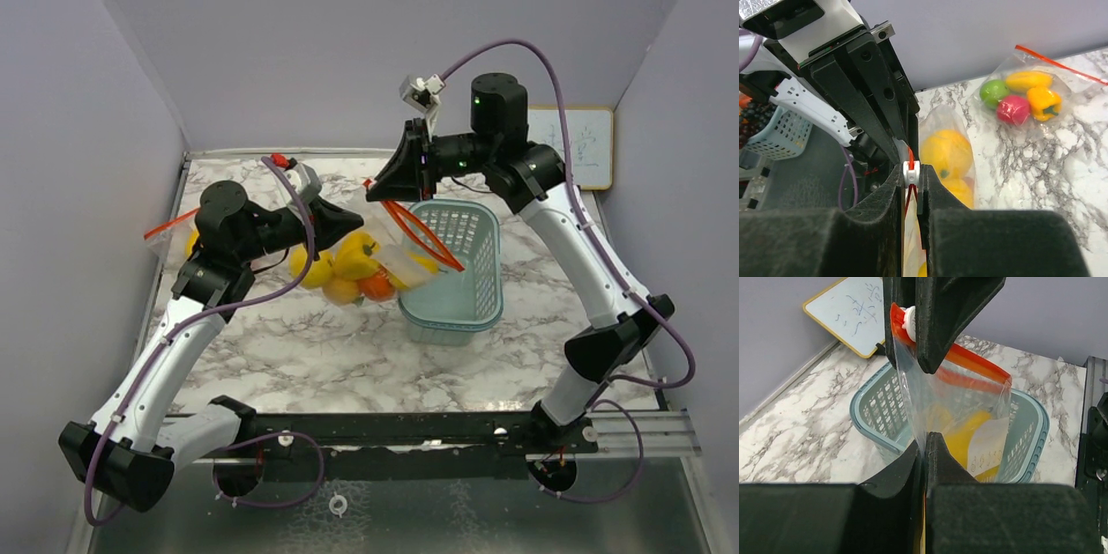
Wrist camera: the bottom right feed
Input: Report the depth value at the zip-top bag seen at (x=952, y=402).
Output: approximately 16.6cm
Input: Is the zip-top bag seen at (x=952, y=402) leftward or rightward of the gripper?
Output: right
